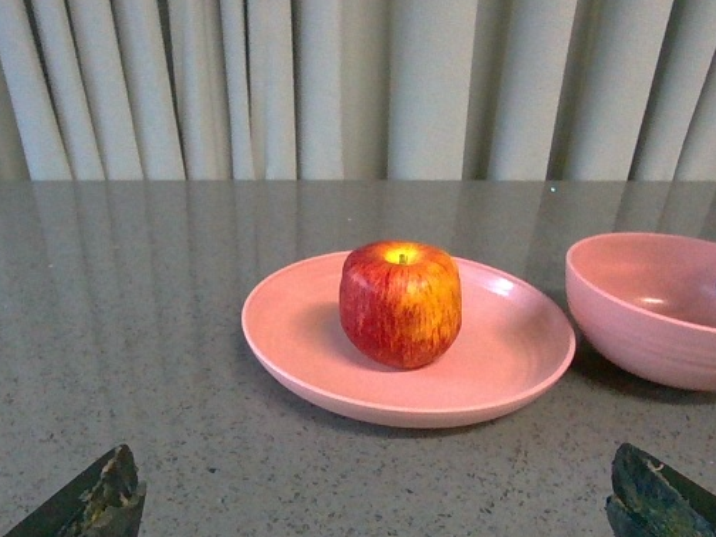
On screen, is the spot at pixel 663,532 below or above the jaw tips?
Below
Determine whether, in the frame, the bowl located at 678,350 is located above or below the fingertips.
Above
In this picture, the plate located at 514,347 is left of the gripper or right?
Right
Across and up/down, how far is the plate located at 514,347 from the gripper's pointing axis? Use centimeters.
Right by 11.6 cm, down by 11.4 cm
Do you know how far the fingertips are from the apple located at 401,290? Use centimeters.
20.5 cm
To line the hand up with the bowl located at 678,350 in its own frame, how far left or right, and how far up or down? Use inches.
Right by 7.0 in, down by 3.2 in
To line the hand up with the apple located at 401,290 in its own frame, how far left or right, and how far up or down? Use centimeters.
Right by 3.7 cm, down by 6.0 cm
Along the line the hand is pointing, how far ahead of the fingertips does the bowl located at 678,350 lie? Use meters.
0.165 m
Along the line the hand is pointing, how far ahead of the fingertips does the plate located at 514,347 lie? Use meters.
0.222 m
